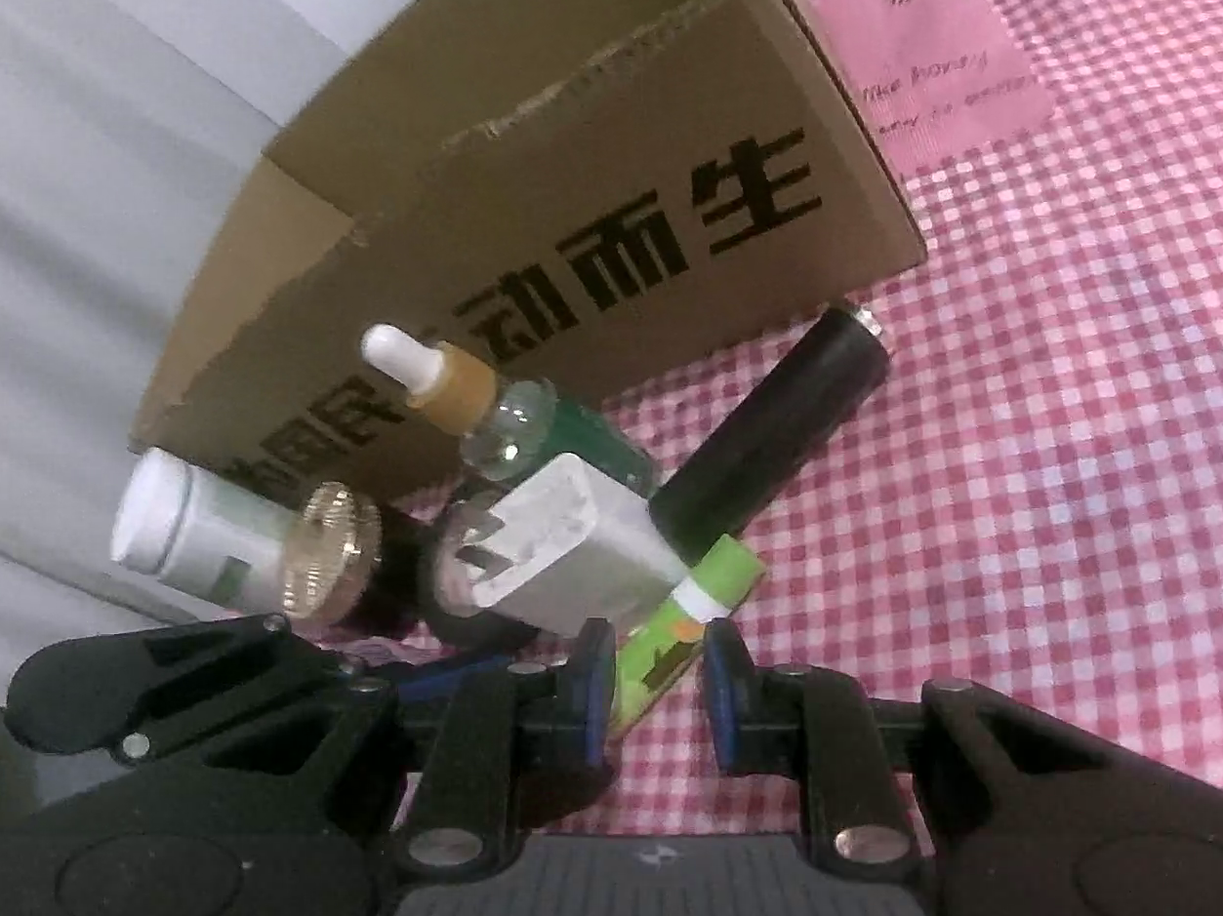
> Looking at this photo, what's the depth of the pink checked cloth, in cm? Answer in JSON.
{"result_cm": 13.7}
> Not the pixel distance, the real one: how far is the white-lidded jar located at (189,530) from the cardboard box located at (602,160), in cm? Answer in JSON.
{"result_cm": 20.6}
> For a two-finger grasp, how wide is the cylinder located at (835,367), in cm? Answer in JSON.
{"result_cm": 2.2}
